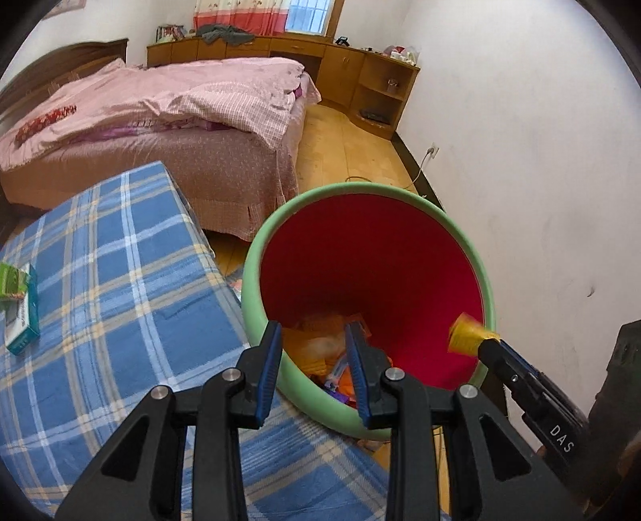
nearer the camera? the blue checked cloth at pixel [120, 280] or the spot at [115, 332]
Of the blue checked cloth at pixel [120, 280] and the spot at [115, 332], the lower depth value goes to the spot at [115, 332].
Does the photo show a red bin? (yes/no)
Yes.
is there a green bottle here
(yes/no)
No.
